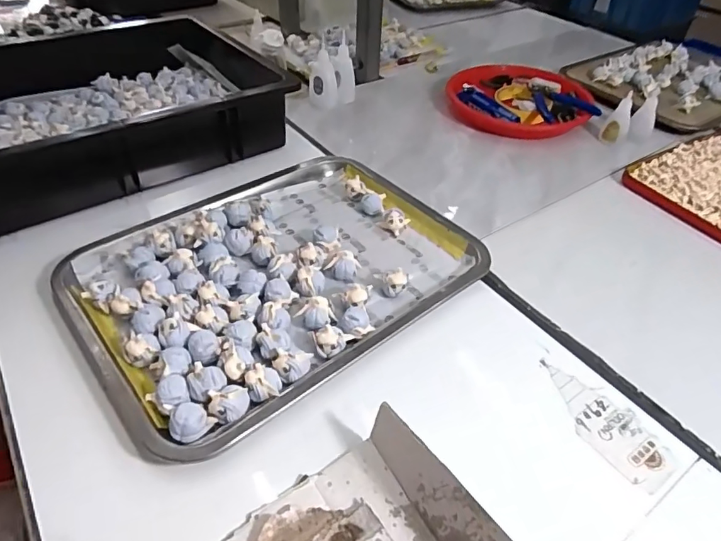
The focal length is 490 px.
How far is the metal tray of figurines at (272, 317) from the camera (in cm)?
45.9
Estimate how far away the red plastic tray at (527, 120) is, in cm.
75.6
